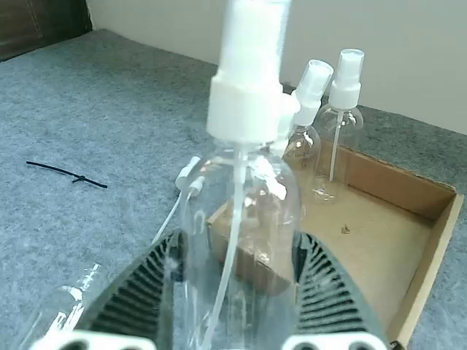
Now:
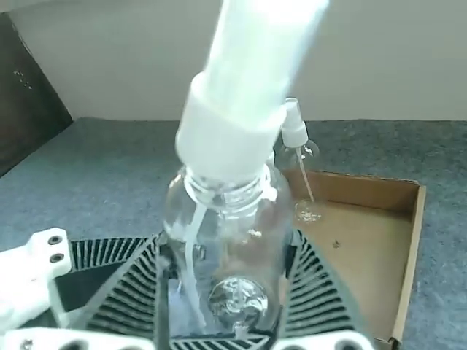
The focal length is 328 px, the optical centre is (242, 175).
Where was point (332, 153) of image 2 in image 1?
[361, 139]
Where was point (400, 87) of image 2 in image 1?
[456, 92]
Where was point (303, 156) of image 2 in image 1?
[344, 122]
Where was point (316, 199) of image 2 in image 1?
[335, 179]
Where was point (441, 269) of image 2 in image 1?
[452, 287]
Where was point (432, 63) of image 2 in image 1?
out of view
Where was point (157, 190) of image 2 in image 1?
[164, 122]
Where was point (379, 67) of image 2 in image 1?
[442, 63]
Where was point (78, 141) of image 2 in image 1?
[92, 51]
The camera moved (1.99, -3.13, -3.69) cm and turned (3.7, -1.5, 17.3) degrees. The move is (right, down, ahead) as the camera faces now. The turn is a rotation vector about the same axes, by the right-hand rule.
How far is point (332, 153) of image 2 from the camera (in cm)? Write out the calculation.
Match in image 1: (361, 139)
Lens distortion: small
Corrected for the turn = (361, 139) rotated by (-3.7, 1.5, -17.3) degrees = (357, 125)
Shift in y = 125 - 153 = -28 px
Pixels from centre = 125 - 175 = -50 px
Depth = (focal length * move down - pixels from centre * move ahead) / shift = (328 * (-3.13) - (-50) * (-3.69)) / (-28) = (-1026.64 - 184.5) / (-28) = -1211.14 / (-28) = 43.3 cm
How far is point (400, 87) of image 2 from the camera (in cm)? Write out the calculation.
Match in image 1: (456, 92)
Lens distortion: small
Corrected for the turn = (456, 92) rotated by (-3.7, 1.5, -17.3) degrees = (432, 52)
Shift in y = 52 - 87 = -35 px
Pixels from centre = 52 - 175 = -123 px
Depth = (focal length * move down - pixels from centre * move ahead) / shift = (328 * (-3.13) - (-123) * (-3.69)) / (-35) = (-1026.64 - 453.87) / (-35) = -1480.51 / (-35) = 42.3 cm
